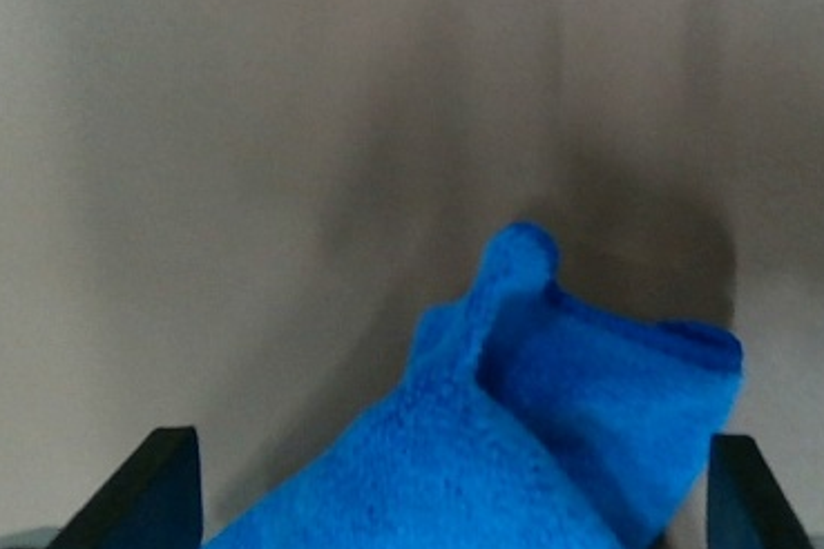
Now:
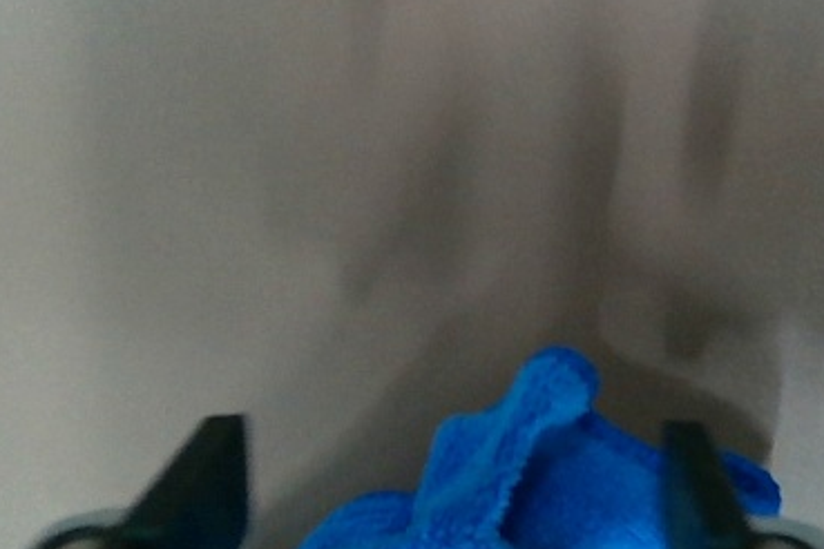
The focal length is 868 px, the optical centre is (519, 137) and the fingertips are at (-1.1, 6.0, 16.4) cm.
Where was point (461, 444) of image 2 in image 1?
[440, 324]
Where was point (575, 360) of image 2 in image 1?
[534, 231]
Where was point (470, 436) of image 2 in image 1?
[447, 316]
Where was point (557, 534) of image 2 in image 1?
[537, 396]
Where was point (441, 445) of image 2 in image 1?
[422, 328]
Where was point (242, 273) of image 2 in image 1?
[228, 233]
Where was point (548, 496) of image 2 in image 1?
[526, 363]
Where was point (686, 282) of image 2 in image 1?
[641, 179]
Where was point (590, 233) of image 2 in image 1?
[547, 145]
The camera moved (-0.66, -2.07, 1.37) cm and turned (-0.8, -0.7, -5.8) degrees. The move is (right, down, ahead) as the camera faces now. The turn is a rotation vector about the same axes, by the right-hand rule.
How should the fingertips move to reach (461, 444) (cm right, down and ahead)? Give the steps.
Same point in image 1: (440, 324)
Lens distortion: small
Corrected for the turn = (440, 324) rotated by (0.8, 0.7, 5.8) degrees = (433, 303)
Shift in y = 303 − 444 = -141 px
Pixels from centre = 303 − 137 = 166 px
Depth = (focal length × move down − pixels from centre × move ahead) ÷ shift = (868 × (-2.07) − 166 × 1.37) ÷ (-141) = (-1796.76 − 227.42) ÷ (-141) = -2024.18 ÷ (-141) = 14.4 cm
Right of the camera = (x − centre x) × depth ÷ focal length = (461 − 519) × 14.4 ÷ 868 = -1.0 cm
Down from the camera = (y − centre y) × depth ÷ focal length = (444 − 137) × 14.4 ÷ 868 = 5.1 cm
From the fingertips = (right, down, depth) − fingertips = (-1.0, 5.1, 14.4) − (-1.1, 6.0, 16.4) = (0.1, -0.9, -2.0) cm
Between the fingers? maybe
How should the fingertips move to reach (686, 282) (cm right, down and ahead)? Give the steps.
Same point in image 1: (641, 179)
Lens distortion: small
Corrected for the turn = (641, 179) rotated by (0.8, 0.7, 5.8) degrees = (647, 180)
Shift in y = 180 − 282 = -102 px
Pixels from centre = 180 − 137 = 43 px
Depth = (focal length × move down − pixels from centre × move ahead) ÷ shift = (868 × (-2.07) − 43 × 1.37) ÷ (-102) = (-1796.76 − 58.91) ÷ (-102) = -1855.67 ÷ (-102) = 18.2 cm
Right of the camera = (x − centre x) × depth ÷ focal length = (686 − 519) × 18.2 ÷ 868 = 3.5 cm
Down from the camera = (y − centre y) × depth ÷ focal length = (282 − 137) × 18.2 ÷ 868 = 3.0 cm
From the fingertips = (right, down, depth) − fingertips = (3.5, 3.0, 18.2) − (-1.1, 6.0, 16.4) = (4.6, -3.0, 1.8) cm
Between the fingers? no
